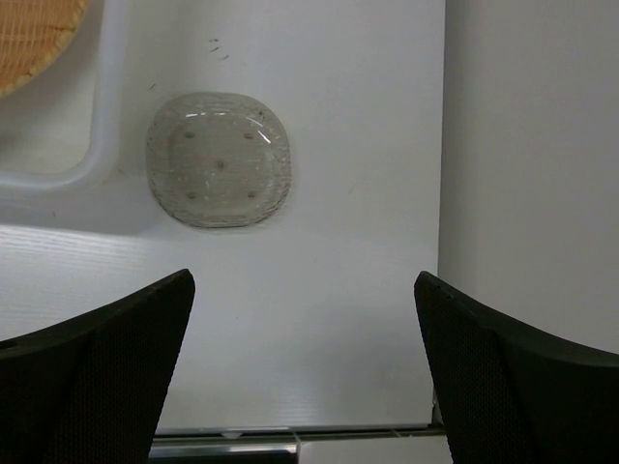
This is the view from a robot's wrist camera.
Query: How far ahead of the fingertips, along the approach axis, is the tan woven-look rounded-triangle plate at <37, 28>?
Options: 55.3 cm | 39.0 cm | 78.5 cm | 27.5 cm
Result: 27.5 cm
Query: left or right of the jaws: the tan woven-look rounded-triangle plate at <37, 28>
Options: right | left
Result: left
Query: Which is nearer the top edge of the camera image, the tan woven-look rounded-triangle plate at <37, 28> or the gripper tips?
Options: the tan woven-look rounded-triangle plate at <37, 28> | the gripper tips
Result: the tan woven-look rounded-triangle plate at <37, 28>
